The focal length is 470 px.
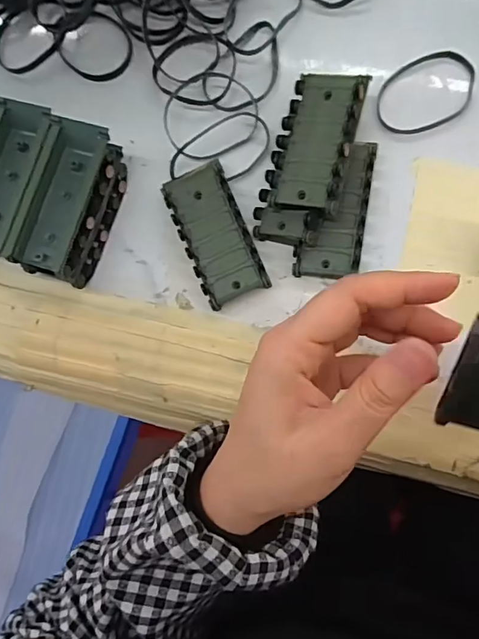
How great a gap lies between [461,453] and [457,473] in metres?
0.01

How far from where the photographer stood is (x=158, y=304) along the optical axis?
1.086 feet

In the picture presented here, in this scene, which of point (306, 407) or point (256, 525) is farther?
point (256, 525)

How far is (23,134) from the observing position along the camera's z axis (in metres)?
0.35

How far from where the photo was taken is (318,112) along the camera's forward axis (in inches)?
11.95

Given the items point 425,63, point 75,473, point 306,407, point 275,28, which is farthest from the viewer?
point 75,473

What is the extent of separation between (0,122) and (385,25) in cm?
27.4

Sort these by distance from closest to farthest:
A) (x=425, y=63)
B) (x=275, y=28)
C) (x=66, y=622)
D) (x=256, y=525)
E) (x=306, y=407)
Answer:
(x=306, y=407), (x=256, y=525), (x=66, y=622), (x=425, y=63), (x=275, y=28)

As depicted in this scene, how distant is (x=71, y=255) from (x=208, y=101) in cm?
14.6

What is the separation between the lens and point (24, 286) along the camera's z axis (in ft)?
1.18

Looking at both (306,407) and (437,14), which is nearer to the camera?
(306,407)

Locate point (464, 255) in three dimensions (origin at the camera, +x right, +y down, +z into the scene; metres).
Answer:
(0.144, -0.040, 0.291)

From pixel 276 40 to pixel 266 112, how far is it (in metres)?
0.06

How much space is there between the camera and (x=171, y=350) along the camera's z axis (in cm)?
31.4

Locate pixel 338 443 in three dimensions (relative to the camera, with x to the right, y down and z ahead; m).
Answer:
(0.039, 0.049, 0.177)

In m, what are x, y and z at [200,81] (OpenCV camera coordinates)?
(-0.025, -0.164, 0.356)

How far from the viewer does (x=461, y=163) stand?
30.7 centimetres

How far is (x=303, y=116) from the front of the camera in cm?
30.7

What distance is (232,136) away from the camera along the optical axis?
0.34 meters

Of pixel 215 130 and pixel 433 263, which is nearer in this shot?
pixel 433 263

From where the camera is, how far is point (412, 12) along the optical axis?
34.2 cm

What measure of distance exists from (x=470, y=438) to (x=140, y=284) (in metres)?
0.24

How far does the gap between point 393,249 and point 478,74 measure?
0.13 meters
